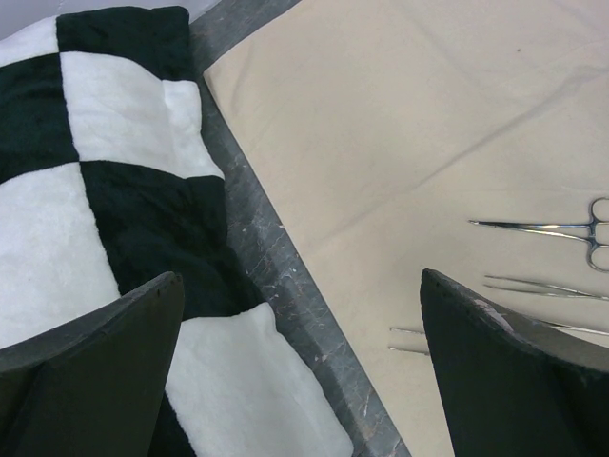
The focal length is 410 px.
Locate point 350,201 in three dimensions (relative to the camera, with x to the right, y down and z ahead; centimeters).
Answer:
(4.7, -2.8, 42.3)

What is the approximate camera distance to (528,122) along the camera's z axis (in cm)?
39.0

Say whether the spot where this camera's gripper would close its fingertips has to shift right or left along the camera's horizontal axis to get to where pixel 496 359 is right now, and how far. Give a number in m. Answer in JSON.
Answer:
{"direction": "right", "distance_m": 0.044}

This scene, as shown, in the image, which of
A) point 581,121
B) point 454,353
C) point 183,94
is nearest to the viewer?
point 454,353

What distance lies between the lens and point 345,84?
46.5 cm

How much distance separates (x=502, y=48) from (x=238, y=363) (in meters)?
0.40

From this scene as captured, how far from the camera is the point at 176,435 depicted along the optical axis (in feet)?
0.81

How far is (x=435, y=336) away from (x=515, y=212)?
0.29 meters

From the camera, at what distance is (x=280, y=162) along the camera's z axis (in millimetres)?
462

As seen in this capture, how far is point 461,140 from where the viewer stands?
1.330 ft

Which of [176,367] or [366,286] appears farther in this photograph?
[366,286]

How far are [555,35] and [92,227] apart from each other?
0.46 m

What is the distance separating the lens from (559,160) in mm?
371

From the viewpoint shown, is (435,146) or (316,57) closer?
(435,146)

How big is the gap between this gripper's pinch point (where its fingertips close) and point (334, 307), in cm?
25.6

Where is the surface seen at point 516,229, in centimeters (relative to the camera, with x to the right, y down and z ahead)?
(18.9, 0.1, 36.6)

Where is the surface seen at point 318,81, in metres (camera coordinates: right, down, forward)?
(0.016, -0.171, 0.478)

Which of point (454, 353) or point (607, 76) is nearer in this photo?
point (454, 353)

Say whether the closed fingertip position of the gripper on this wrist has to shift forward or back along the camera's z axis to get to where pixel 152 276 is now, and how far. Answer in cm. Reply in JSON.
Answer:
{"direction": "forward", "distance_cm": 15.0}

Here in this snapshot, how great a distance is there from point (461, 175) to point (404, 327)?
0.15m

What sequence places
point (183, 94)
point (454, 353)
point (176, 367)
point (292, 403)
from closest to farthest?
point (454, 353) < point (176, 367) < point (292, 403) < point (183, 94)

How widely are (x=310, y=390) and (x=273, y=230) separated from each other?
0.564 ft

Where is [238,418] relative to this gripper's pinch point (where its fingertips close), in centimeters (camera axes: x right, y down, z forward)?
(-4.2, 10.7, 12.2)

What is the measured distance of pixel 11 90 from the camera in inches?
14.04

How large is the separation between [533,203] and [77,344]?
383mm

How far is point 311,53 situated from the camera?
0.49 metres

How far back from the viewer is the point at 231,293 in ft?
1.15
